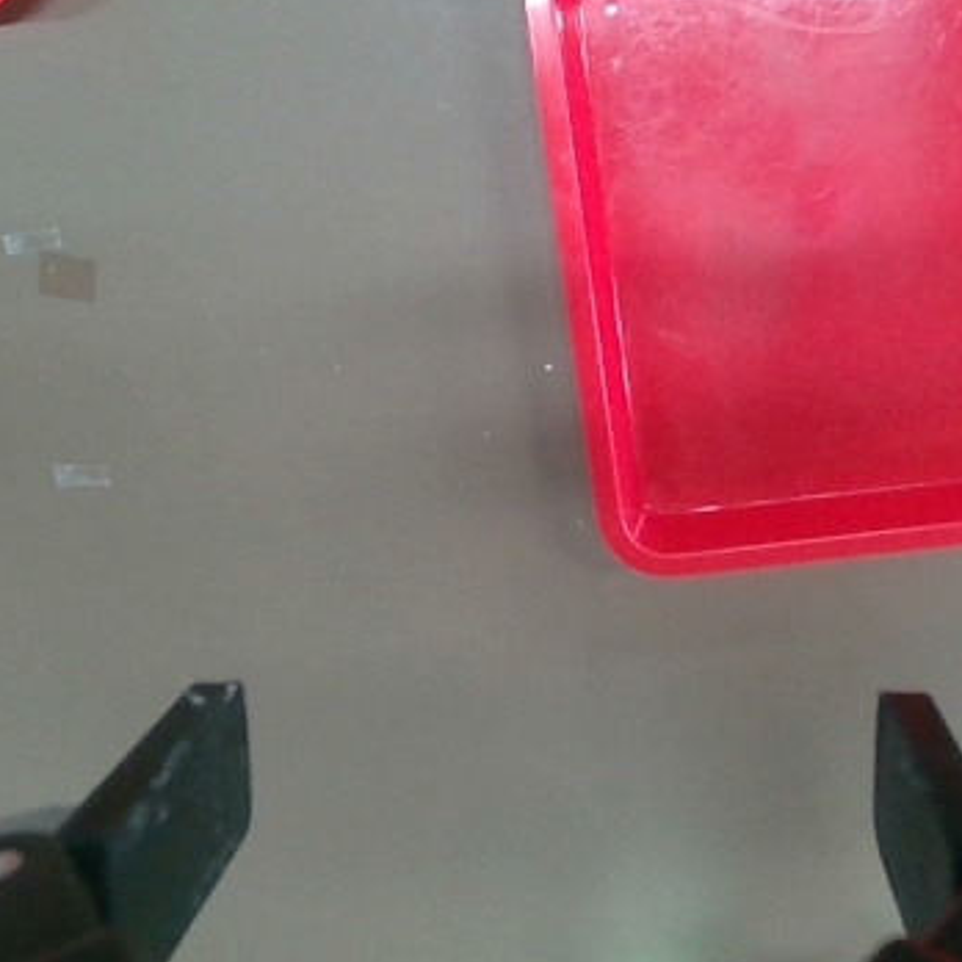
The red tray located at (816,98), left or right of the fingertips, and how much? Answer: Right 10.2 centimeters.
Report the distance the red tray located at (816,98) lies ahead of the fingertips along the gripper's heading. Answer: 38.9 centimeters.
